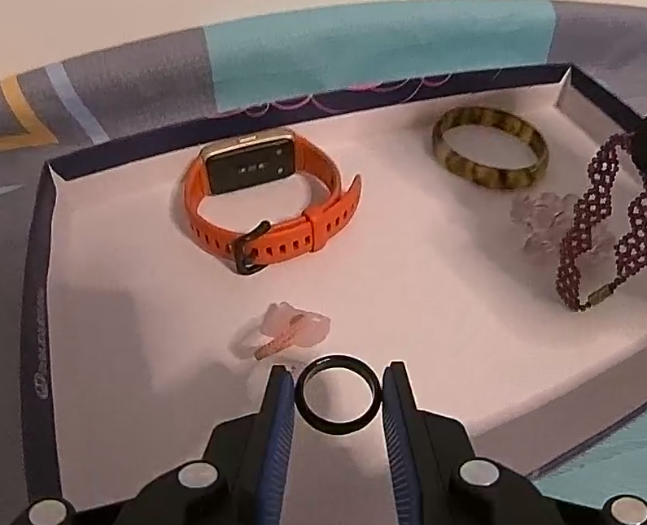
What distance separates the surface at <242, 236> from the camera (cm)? Approximately 17.9 centimeters.
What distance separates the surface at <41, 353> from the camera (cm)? Approximately 14.3 centimeters.
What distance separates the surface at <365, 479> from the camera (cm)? Approximately 13.9 centimeters.
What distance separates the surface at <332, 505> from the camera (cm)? Approximately 13.4 centimeters.
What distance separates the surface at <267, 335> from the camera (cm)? Approximately 17.2 centimeters.
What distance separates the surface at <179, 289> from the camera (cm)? Approximately 18.6 centimeters.
